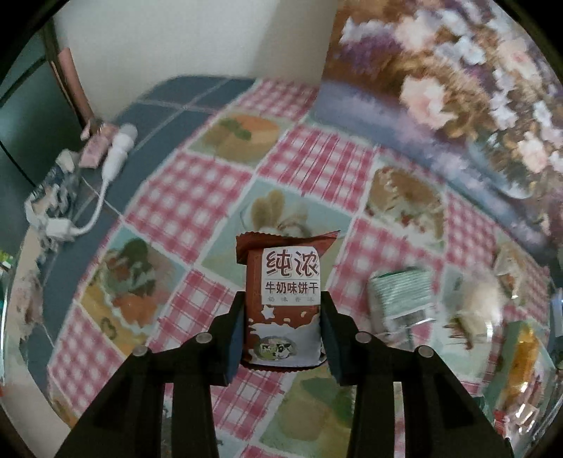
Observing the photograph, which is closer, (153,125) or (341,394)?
(341,394)

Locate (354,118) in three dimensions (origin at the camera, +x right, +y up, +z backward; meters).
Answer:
(0.109, 0.179, -0.266)

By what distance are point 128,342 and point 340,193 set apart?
27.7cm

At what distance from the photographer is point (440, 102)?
18.2 cm

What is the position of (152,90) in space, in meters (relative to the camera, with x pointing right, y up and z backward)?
(-0.332, 0.392, -0.381)

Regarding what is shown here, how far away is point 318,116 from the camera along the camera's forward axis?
0.288 meters

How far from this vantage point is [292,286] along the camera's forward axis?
108 mm

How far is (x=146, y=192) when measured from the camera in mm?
232

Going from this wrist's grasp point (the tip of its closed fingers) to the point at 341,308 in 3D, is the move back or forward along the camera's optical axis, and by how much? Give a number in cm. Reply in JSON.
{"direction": "forward", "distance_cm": 5.0}

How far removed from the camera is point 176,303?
0.585 ft

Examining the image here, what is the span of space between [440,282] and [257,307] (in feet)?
0.680

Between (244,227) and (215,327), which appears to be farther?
(244,227)

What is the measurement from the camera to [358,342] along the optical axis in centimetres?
7.1

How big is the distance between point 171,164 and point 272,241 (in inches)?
8.77

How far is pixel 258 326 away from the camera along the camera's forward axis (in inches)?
3.94

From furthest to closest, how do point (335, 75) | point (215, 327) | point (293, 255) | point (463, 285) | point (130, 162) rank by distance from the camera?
point (130, 162) > point (335, 75) > point (463, 285) > point (293, 255) > point (215, 327)

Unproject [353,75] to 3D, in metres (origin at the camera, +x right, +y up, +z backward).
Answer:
(0.100, 0.228, -0.219)

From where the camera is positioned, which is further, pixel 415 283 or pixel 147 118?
pixel 147 118

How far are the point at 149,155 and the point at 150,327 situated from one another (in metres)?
0.243

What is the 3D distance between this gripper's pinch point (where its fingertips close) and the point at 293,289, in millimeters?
27

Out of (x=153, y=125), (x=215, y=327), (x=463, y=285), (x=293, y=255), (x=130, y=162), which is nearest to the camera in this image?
(x=215, y=327)

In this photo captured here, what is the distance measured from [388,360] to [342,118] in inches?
12.38

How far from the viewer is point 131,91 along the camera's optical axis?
0.492m

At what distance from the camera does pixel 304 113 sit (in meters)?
0.303

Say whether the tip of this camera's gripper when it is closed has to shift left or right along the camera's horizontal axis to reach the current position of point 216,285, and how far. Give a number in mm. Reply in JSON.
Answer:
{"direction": "left", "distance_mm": 58}

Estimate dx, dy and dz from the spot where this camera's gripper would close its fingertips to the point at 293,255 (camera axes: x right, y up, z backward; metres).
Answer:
(0.007, 0.027, 0.017)

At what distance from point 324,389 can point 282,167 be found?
0.778ft
